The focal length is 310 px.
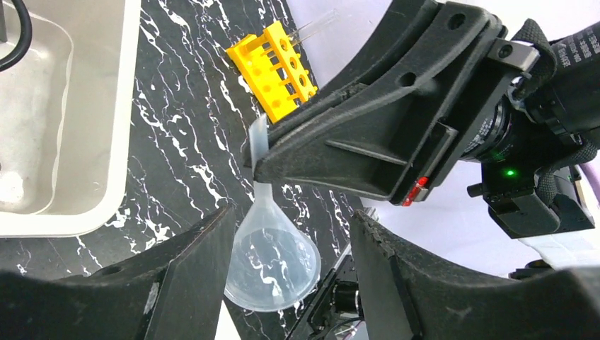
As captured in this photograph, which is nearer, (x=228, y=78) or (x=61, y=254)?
(x=61, y=254)

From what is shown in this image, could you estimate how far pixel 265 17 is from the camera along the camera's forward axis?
1.989 feet

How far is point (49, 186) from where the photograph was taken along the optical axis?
0.267 m

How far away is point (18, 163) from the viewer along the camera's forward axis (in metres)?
0.274

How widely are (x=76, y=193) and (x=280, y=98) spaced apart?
0.409 meters

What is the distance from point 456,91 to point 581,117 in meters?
0.093

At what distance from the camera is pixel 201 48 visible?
47.0cm

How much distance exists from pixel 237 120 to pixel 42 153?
272mm

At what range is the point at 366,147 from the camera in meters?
0.152

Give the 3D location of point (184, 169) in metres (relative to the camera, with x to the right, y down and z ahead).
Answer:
(-0.150, -0.005, 0.415)

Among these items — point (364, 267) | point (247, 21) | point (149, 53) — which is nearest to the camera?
point (364, 267)

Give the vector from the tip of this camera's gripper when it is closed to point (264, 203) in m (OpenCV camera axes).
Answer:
(-0.012, -0.003, 0.001)

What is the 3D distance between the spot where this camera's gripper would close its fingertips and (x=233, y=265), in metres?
0.039

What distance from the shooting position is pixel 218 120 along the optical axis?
475 millimetres

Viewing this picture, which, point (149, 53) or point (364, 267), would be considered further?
point (149, 53)

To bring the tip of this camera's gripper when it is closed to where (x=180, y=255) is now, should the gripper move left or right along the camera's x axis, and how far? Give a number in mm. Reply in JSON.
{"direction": "left", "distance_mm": 29}

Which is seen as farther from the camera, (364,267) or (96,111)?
(96,111)

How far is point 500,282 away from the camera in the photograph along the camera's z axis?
4.1 centimetres

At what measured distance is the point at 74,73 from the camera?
0.909ft

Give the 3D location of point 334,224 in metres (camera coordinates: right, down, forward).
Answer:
(0.089, 0.116, 0.686)

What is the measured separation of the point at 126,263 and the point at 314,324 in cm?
56.1

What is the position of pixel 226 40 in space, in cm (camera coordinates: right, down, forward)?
(-11.4, -22.3, 51.4)

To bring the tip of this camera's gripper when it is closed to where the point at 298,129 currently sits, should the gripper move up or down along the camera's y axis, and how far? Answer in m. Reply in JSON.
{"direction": "up", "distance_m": 0.037}

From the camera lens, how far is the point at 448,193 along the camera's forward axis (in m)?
0.729

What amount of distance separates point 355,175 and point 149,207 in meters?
0.297

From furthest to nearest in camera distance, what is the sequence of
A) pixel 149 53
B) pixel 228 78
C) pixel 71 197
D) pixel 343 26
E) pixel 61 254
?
1. pixel 343 26
2. pixel 228 78
3. pixel 149 53
4. pixel 61 254
5. pixel 71 197

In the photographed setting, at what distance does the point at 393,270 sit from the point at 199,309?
2.35 inches
